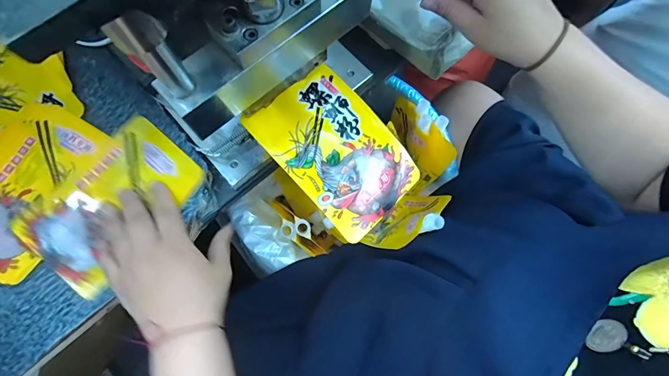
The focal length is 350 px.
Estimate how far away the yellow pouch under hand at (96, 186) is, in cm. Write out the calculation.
Edges: (165, 136), (48, 264)
Physical size ≈ 18.9 cm
Apparent size = √((165 - 48)² + (264 - 136)²) = 173 px
Depth = focal length · physical size / apparent size = 350 · 18.9 / 173 = 38.2 cm
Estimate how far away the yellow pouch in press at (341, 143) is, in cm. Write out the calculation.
Edges: (282, 91), (386, 213)
Physical size ≈ 16.9 cm
Apparent size = √((386 - 282)² + (213 - 91)²) = 160 px
Depth = focal length · physical size / apparent size = 350 · 16.9 / 160 = 37.0 cm
